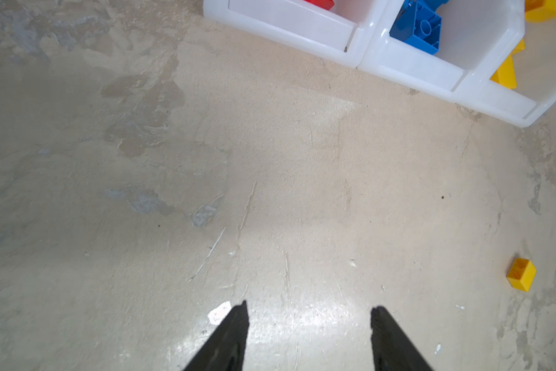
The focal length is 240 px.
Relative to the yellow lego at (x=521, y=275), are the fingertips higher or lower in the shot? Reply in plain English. The fingertips are lower in the shot.
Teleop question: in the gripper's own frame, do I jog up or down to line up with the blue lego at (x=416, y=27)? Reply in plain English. In the gripper's own frame, the vertical direction toward the blue lego at (x=416, y=27) is up.
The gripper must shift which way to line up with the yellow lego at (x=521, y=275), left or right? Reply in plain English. Compared with the jaws, the yellow lego at (x=521, y=275) is off to the right.
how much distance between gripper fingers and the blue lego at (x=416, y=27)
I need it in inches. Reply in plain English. Distance from the fingertips to the blue lego at (x=416, y=27): 9.3 in.
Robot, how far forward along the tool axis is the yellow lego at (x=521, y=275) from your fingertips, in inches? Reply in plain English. The approach-axis offset between the TCP and the yellow lego at (x=521, y=275) is 5.8 in.
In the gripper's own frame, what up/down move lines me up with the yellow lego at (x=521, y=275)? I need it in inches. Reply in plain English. In the end effector's frame, the vertical correction needed to align with the yellow lego at (x=521, y=275) is 5.2 in down.
